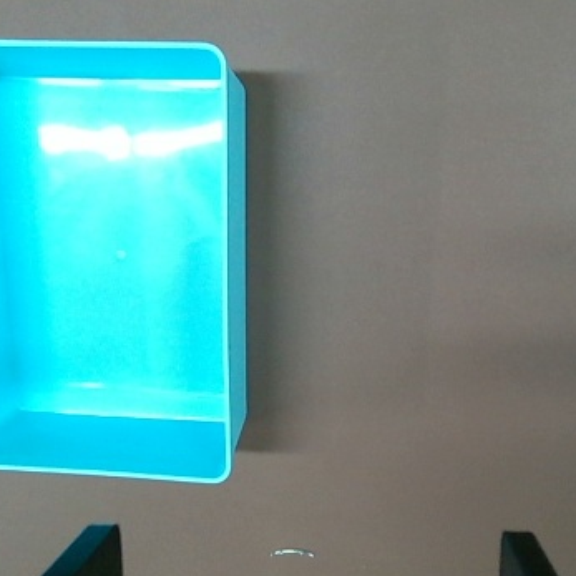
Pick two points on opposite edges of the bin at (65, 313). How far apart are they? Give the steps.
Physical size ≈ 32.3 cm
Endpoints: (65, 42), (65, 472)
Size in the image = 472 - 42 = 430 px
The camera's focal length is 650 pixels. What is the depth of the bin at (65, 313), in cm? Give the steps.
Distance from the camera = focal length * physical size / size in the image = 650 * 32.3 / 430 = 48.8 cm
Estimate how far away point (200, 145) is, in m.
0.54
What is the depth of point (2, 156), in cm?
55.2
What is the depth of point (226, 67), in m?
0.43
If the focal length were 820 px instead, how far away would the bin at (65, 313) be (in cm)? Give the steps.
Distance from the camera = focal length * physical size / size in the image = 820 * 32.3 / 430 = 61.6 cm
